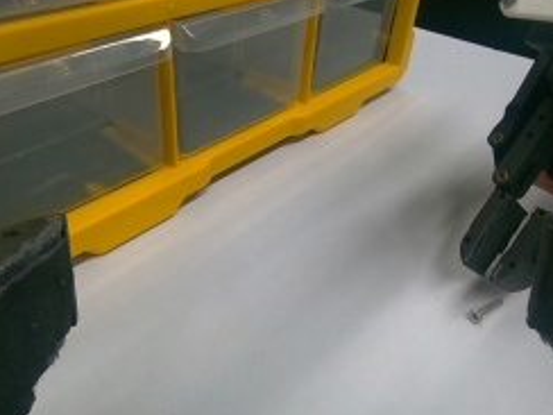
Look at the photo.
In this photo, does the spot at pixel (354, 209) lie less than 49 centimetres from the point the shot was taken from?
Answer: yes
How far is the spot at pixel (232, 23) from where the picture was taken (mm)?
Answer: roughly 252 millimetres
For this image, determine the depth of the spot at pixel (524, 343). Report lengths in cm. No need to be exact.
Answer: roughly 23 centimetres
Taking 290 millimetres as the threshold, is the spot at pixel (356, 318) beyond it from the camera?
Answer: no
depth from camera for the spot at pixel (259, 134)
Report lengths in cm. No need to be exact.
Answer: roughly 32 centimetres
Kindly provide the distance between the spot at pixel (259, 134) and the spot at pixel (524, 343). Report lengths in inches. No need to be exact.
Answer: roughly 7 inches
